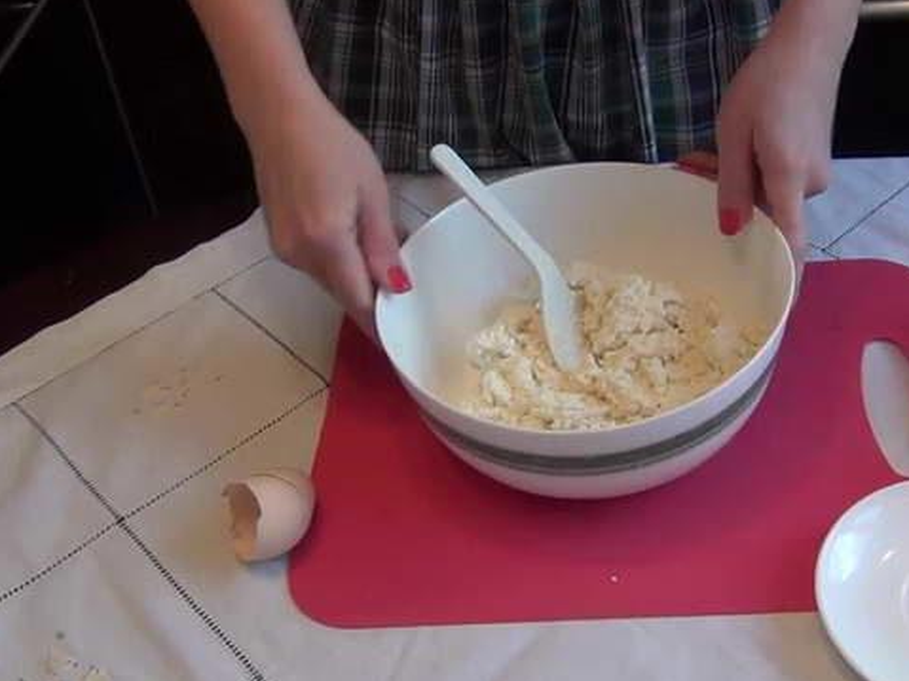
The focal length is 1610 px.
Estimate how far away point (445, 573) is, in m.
0.794
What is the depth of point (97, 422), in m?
0.888
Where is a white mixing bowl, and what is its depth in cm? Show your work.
Pixel: (608, 239)
Opposite edges: (391, 357), (794, 274)
Apparent size = √((794 − 391)² + (357 − 274)²) = 411 px
Real size ≈ 22.9 cm
Distance = focal length × real size / apparent size = 1610 × 22.9 / 411 = 89.7 cm
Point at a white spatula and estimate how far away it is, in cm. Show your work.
Pixel: (530, 251)
Opposite edges: (443, 145), (581, 365)
Apparent size = √((581 − 443)² + (365 − 145)²) = 260 px
Real size ≈ 14.0 cm
Distance = focal length × real size / apparent size = 1610 × 14.0 / 260 = 86.7 cm
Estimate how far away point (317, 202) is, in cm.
81.1
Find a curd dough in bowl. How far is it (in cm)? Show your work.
Pixel: (619, 357)
Opposite edges: (479, 380), (760, 334)
Apparent size = √((760 − 479)² + (380 − 334)²) = 285 px
Real size ≈ 15.2 cm
Distance = focal length × real size / apparent size = 1610 × 15.2 / 285 = 85.9 cm
